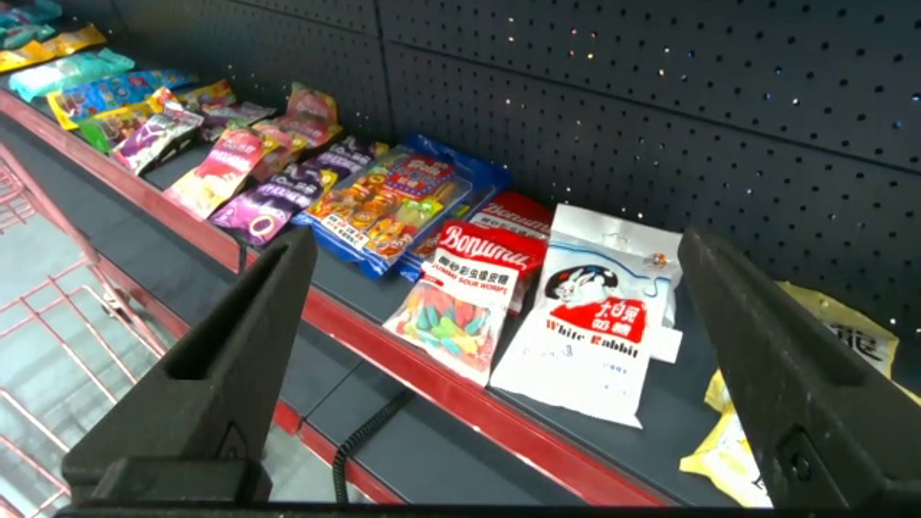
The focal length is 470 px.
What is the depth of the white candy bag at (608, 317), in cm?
45.1
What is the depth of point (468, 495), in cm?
77.9
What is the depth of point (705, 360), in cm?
47.6
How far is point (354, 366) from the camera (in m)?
0.94
